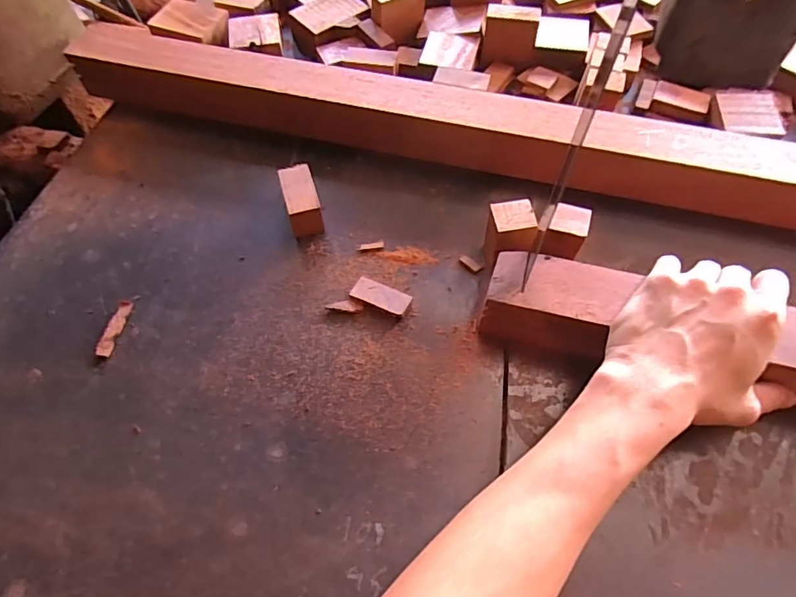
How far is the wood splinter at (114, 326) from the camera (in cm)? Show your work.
Opposite edges: (127, 300), (99, 359)
Physical size ≈ 5.3 cm
Apparent size = √((127 - 99)² + (359 - 300)²) = 65 px
Focal length ≈ 500 px
Depth = focal length · physical size / apparent size = 500 · 5.3 / 65 = 40.8 cm
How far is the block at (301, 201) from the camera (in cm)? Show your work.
Opposite edges: (291, 166), (312, 237)
Physical size ≈ 6.6 cm
Apparent size = √((312 - 291)² + (237 - 166)²) = 74 px
Depth = focal length · physical size / apparent size = 500 · 6.6 / 74 = 44.6 cm
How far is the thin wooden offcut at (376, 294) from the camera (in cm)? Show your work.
Opposite edges: (354, 284), (408, 308)
Physical size ≈ 4.9 cm
Apparent size = √((408 - 354)² + (308 - 284)²) = 59 px
Depth = focal length · physical size / apparent size = 500 · 4.9 / 59 = 41.5 cm
